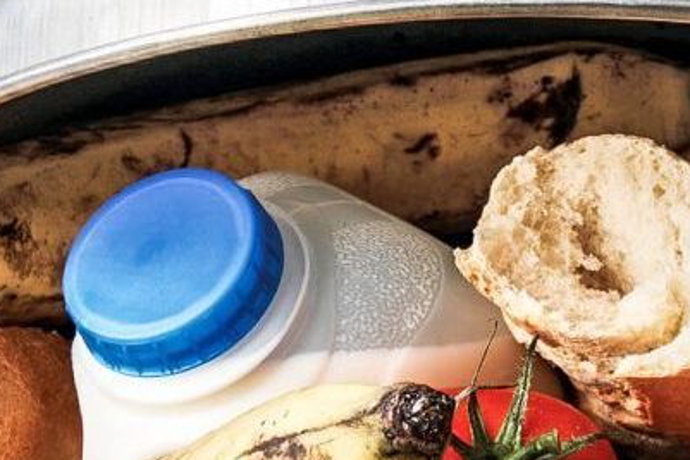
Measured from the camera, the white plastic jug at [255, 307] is 22.0in away.
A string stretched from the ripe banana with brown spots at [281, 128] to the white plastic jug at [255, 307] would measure 2.7in.
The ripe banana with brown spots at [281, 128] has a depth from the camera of 24.1in.
